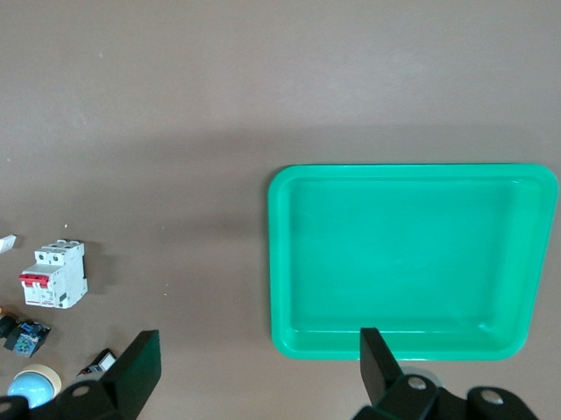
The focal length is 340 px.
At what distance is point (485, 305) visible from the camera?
0.46 m

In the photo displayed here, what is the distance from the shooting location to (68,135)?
41.1 cm

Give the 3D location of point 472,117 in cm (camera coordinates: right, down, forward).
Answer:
(21.9, -10.9, 38.9)

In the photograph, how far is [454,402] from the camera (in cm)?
10.2

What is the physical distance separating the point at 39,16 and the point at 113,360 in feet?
1.48

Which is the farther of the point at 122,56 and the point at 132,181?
the point at 132,181

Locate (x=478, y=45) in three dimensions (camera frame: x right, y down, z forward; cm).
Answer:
(21.5, -18.2, 36.9)

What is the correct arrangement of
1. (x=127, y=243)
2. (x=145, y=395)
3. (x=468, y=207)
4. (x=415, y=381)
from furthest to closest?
1. (x=127, y=243)
2. (x=468, y=207)
3. (x=145, y=395)
4. (x=415, y=381)

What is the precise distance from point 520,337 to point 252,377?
36.9 centimetres

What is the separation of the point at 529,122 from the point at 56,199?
0.59 m

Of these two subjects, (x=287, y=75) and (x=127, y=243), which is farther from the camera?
(x=127, y=243)

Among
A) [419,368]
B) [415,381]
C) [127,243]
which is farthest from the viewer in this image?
[419,368]

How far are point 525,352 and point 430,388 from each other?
0.50 meters

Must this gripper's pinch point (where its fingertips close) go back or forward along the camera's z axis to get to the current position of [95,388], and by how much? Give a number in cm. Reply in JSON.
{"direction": "back", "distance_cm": 6.0}

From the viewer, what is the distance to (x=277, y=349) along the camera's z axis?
486 millimetres

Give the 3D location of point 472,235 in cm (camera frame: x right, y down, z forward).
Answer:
(24.1, 3.1, 42.8)

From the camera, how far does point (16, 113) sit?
0.41 meters

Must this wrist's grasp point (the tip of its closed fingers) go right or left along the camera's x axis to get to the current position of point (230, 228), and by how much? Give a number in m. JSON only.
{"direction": "left", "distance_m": 0.057}

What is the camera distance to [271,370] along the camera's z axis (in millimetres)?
497

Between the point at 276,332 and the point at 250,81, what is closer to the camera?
the point at 250,81

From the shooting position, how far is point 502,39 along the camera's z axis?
36.6 centimetres

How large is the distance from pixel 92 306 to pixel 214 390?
0.22 meters

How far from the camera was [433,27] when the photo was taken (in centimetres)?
36.5

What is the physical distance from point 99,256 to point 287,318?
0.27m

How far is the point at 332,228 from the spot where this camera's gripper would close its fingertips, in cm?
28.1

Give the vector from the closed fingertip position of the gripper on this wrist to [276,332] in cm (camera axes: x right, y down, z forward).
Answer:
(0.3, 10.2, 28.9)

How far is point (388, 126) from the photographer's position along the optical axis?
15.56 inches
